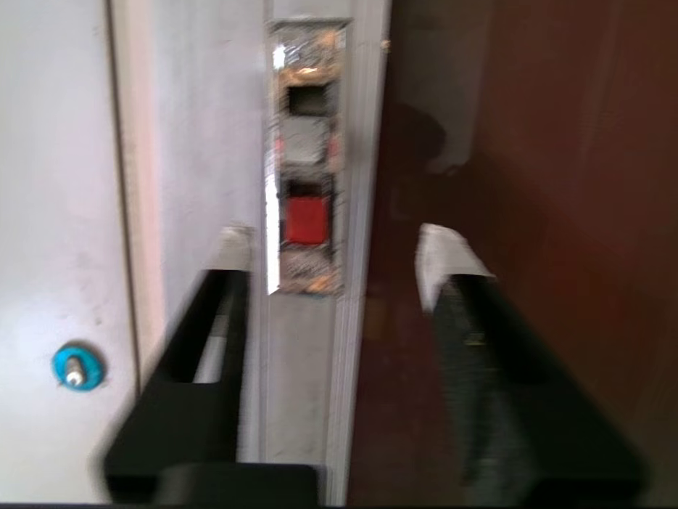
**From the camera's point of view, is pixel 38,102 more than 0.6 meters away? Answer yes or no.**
No.

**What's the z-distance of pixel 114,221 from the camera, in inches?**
15.0 inches.

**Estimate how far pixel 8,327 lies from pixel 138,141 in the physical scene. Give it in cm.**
22.7 centimeters.

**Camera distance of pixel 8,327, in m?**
0.413 meters.

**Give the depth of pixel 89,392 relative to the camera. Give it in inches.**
17.1 inches.

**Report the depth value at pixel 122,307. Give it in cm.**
40.6 centimeters.

